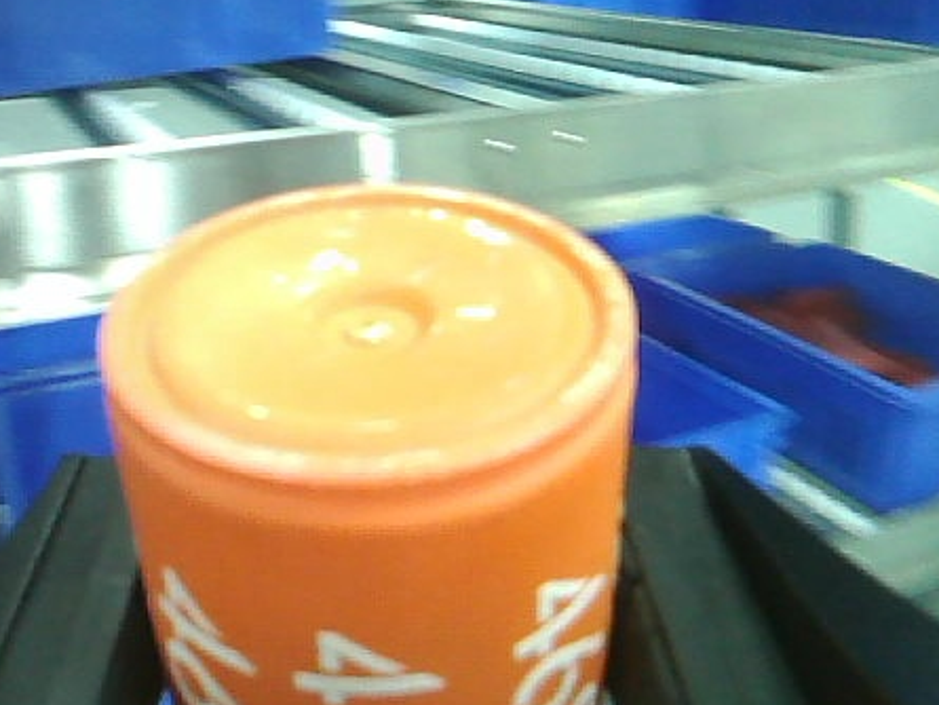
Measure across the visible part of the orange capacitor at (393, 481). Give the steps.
Physical size ≈ 4.0 cm
Opposite edges: (123, 481), (625, 481)
Size in pixels = 625 - 123 = 502 px
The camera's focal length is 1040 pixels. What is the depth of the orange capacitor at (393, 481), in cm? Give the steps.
Distance from the camera = focal length × physical size / size in pixels = 1040 × 4.0 / 502 = 8.3 cm
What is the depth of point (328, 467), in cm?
7.2
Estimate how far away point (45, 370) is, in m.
1.698
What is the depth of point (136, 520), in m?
0.086
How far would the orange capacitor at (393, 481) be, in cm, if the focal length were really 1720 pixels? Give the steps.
Distance from the camera = focal length × physical size / size in pixels = 1720 × 4.0 / 502 = 13.7 cm
